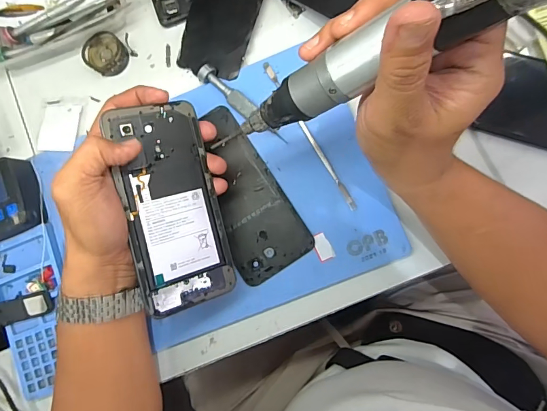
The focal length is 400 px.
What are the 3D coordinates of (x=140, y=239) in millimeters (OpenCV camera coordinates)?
(-102, 26, 310)

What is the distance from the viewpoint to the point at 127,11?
403 mm

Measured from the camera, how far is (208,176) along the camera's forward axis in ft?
1.117

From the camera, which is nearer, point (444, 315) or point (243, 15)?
point (243, 15)

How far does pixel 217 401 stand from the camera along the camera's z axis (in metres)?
0.544

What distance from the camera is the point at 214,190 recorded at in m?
0.342

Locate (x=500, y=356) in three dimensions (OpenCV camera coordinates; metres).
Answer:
(0.268, 0.177, 0.497)

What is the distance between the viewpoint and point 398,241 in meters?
0.365

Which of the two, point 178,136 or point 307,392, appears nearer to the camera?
point 178,136

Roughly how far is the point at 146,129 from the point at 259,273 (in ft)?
0.526

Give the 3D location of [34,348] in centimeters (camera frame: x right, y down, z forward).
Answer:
(-22.6, 13.4, 38.8)

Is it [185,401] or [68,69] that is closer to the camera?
[68,69]

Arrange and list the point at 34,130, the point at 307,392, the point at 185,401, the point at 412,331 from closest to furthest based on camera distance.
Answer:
the point at 34,130
the point at 307,392
the point at 412,331
the point at 185,401

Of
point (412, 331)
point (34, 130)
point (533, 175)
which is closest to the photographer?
point (533, 175)

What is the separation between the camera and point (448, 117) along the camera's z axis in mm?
218

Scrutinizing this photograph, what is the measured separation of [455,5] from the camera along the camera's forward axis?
172mm

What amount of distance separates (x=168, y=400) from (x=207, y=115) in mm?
399

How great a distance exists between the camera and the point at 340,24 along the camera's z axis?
0.217 m

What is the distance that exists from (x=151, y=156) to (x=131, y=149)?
29 mm

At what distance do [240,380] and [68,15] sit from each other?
47.0 cm

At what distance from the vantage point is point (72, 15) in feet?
1.286

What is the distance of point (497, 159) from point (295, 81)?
0.764 feet
